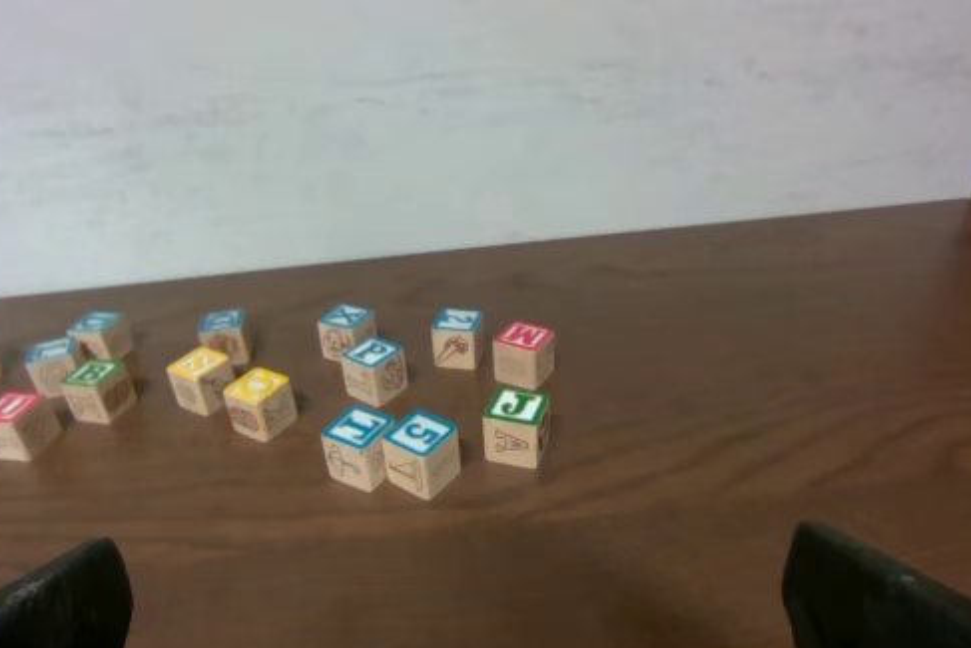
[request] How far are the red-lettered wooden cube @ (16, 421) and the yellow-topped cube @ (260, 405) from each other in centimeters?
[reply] roughly 14.6 cm
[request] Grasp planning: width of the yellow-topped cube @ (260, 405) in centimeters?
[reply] roughly 3.9 cm
